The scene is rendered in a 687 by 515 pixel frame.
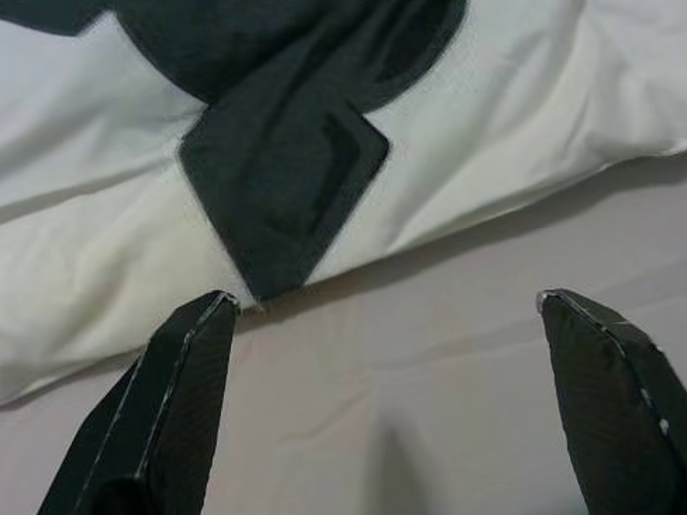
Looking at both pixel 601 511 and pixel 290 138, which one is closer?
pixel 601 511

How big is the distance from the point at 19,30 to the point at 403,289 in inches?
6.29

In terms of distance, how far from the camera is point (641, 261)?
0.672 ft

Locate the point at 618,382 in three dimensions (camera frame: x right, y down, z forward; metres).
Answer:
(0.039, 0.018, 0.081)

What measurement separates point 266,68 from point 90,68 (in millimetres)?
59

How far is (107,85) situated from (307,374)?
0.391ft

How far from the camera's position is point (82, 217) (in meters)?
0.187

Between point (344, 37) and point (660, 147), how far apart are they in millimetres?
116

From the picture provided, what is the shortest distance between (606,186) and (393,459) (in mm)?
124

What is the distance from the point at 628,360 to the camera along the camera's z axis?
0.264ft

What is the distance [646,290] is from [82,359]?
0.639 feet

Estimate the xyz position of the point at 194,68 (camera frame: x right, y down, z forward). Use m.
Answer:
(-0.051, -0.065, 0.198)

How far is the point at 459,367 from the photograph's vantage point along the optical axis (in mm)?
197

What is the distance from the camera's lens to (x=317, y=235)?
193 millimetres

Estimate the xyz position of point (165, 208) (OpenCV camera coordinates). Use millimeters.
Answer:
(-59, -16, 191)

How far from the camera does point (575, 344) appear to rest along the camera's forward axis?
0.097m

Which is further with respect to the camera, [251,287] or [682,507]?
[251,287]

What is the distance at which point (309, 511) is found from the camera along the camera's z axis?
18.6 cm

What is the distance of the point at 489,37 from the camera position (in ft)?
0.647

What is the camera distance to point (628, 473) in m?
0.077
